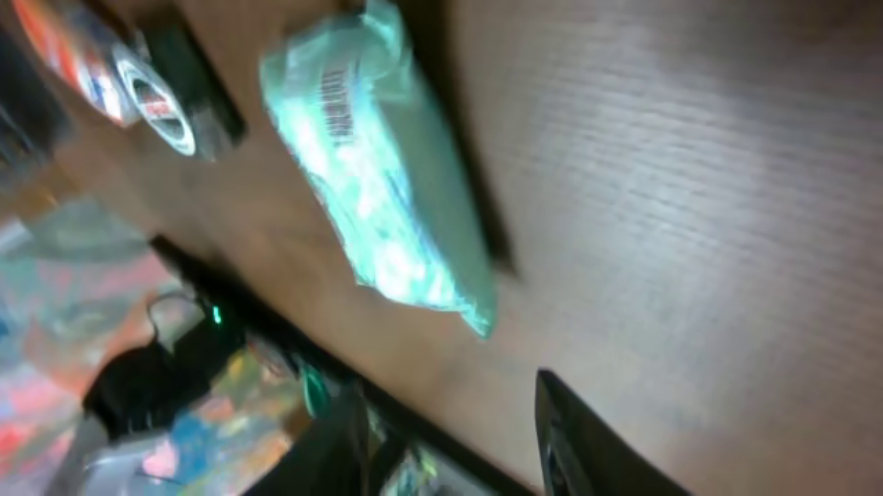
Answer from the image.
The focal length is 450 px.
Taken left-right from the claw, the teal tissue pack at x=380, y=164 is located 18mm left.
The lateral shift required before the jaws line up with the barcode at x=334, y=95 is 31mm left.
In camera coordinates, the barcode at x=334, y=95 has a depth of 133mm.
